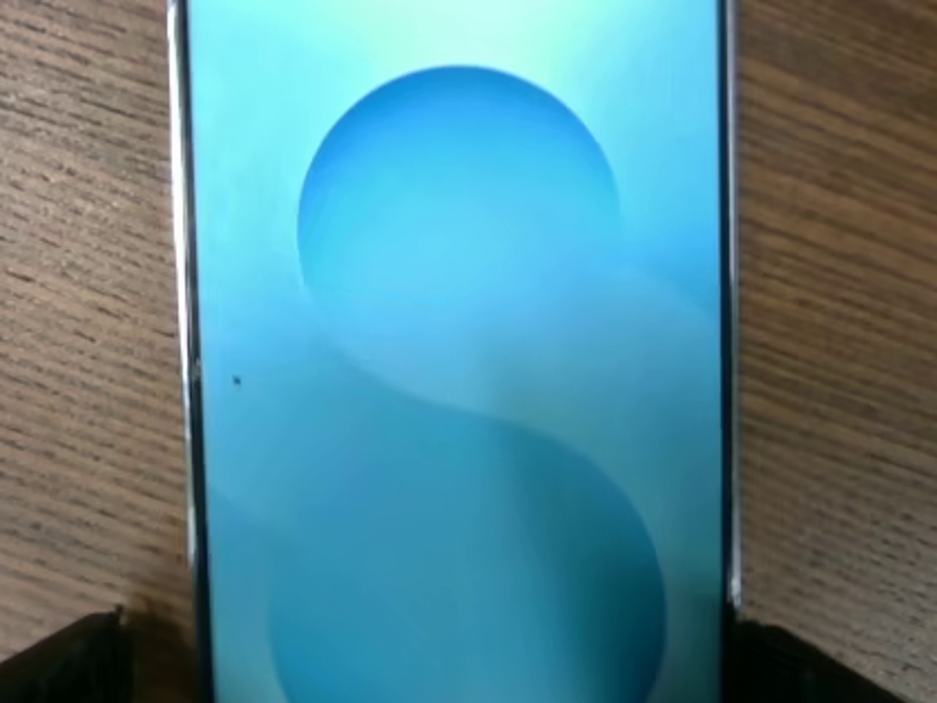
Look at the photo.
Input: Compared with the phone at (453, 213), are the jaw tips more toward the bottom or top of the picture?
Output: Bottom.
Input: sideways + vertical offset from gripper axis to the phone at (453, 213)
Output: Right: 0.2 centimetres, up: 5.4 centimetres.
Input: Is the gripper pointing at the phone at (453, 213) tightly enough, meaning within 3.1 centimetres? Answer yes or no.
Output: No.
